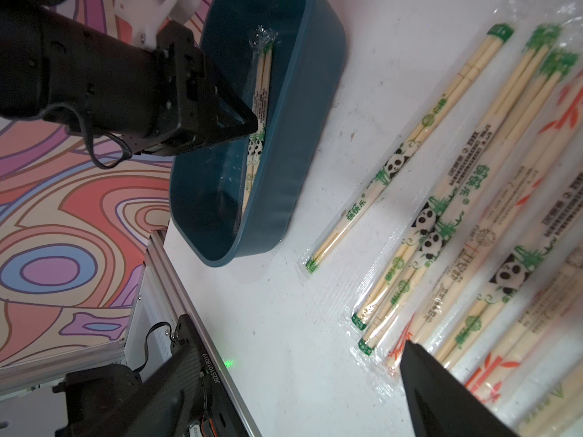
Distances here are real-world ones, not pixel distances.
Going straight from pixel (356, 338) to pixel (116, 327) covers 58.3 cm.
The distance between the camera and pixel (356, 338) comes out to 18.9 cm.
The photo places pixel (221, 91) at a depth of 21.9 cm.
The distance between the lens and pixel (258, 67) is 29.1 cm.
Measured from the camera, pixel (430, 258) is 15.5 cm away.
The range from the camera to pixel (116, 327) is 55.7 cm.
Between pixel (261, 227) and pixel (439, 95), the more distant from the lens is pixel (261, 227).
